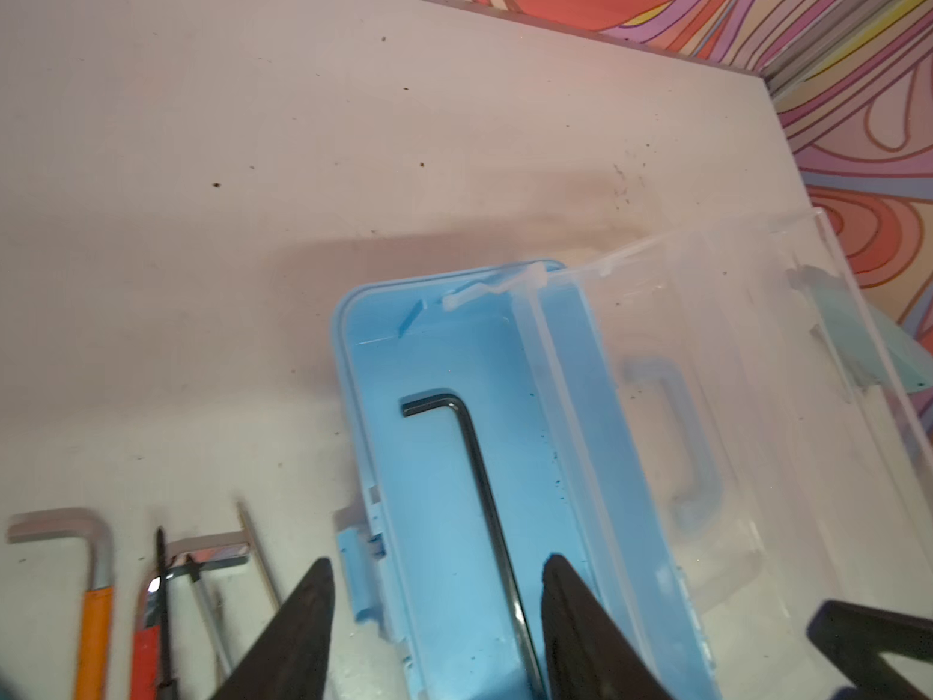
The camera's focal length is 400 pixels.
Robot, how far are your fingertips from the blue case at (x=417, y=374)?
~18.6 cm.
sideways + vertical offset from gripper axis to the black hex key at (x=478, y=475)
3.1 cm to the right, 10.0 cm down.
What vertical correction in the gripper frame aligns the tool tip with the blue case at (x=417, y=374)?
4.7 cm down.
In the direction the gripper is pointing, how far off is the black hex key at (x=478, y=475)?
~14.5 cm.
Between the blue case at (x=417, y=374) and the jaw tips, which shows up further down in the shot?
The jaw tips.
